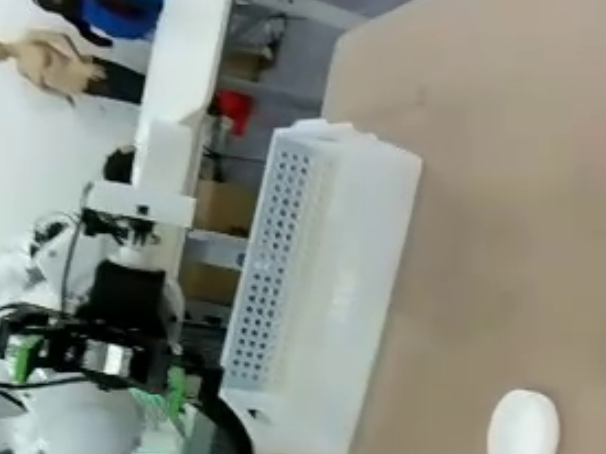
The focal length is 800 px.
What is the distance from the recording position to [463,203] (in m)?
0.60

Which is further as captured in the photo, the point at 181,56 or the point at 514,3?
the point at 181,56

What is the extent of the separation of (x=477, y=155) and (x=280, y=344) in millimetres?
350

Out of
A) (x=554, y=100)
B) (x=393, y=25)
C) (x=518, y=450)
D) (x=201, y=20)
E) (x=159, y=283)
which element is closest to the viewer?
(x=518, y=450)

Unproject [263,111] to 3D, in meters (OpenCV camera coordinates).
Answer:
(-0.210, -0.649, 4.431)

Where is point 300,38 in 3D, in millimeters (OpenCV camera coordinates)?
(9, -1029, 4284)

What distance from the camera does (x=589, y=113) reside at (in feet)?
1.57

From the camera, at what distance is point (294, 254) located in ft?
2.81

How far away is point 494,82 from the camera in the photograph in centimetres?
59.4

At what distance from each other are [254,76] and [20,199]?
5.099ft

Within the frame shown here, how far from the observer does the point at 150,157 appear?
1685mm

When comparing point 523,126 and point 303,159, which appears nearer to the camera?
point 523,126

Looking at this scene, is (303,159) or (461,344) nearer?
(461,344)

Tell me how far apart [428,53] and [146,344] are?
36.7 centimetres

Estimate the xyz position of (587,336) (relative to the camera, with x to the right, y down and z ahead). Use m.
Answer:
(0.165, 0.058, 0.437)

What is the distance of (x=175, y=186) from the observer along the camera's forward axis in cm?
165.8

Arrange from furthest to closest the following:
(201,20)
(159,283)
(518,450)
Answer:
(201,20) → (159,283) → (518,450)

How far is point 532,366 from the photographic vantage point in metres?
0.48

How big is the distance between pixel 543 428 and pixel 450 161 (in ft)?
0.83

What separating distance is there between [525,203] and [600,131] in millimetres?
81

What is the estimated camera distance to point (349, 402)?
26.78 inches

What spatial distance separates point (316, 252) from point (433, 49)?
0.880ft

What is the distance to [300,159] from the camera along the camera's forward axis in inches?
32.02
